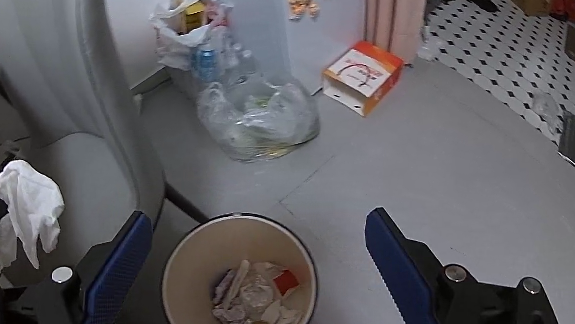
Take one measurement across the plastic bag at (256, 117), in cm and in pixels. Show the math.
True size: about 34.7 cm
Opposite edges: (206, 127), (316, 106)
Apparent size = sqrt((316 - 206)^2 + (127 - 106)^2) = 112 px
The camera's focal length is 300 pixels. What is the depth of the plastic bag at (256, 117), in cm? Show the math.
Distance = focal length * true size / apparent size = 300 * 34.7 / 112 = 92.9 cm
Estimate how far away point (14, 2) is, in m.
0.446
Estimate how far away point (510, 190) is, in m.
0.764
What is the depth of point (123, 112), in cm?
39.3
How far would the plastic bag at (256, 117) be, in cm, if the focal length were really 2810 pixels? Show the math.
Distance = focal length * true size / apparent size = 2810 * 34.7 / 112 = 870.6 cm
